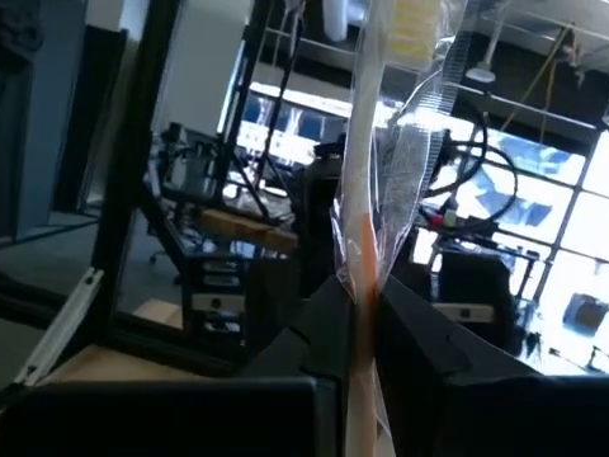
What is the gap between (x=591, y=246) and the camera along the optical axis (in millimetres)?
3880

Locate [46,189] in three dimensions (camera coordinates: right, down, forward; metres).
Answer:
(-1.867, -0.281, 3.092)

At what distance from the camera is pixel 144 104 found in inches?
20.51

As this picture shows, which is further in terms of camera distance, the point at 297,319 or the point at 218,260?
the point at 218,260

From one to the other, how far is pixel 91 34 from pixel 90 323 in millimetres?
3378

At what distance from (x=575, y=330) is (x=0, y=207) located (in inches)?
186.73

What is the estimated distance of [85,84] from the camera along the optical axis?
3.253m

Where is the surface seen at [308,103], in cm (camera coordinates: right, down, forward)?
(4.5, -109.4, 361.1)

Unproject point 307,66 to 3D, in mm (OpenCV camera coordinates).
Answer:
(34, -1423, 3623)

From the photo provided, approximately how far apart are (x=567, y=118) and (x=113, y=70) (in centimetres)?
413.0

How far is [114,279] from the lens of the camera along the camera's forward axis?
1.834ft

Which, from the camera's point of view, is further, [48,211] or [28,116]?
[48,211]

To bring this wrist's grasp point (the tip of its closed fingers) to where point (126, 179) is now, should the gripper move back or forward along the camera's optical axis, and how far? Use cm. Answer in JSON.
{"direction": "forward", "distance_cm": 42.4}

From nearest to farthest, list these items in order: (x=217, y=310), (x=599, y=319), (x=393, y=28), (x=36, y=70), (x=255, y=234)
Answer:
(x=393, y=28) → (x=217, y=310) → (x=255, y=234) → (x=36, y=70) → (x=599, y=319)

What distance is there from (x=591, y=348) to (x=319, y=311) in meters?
4.460

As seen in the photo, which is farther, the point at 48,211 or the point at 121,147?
the point at 48,211

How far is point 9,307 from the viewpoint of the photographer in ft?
1.956

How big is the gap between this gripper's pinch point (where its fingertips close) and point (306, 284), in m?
0.132

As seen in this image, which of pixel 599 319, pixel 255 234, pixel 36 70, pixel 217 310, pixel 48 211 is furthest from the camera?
pixel 599 319

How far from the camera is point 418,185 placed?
0.342 ft

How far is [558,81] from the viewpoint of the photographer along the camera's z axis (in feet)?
12.632

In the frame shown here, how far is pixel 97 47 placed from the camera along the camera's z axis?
10.667ft

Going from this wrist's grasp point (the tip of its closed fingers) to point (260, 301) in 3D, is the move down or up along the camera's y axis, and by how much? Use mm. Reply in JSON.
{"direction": "down", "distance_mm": 22}

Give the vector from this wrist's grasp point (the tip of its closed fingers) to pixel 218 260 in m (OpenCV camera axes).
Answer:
(-0.068, 0.002, 0.144)

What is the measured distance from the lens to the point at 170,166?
1.799 meters

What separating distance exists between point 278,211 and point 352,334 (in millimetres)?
1757

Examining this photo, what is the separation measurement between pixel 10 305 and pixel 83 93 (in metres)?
3.163
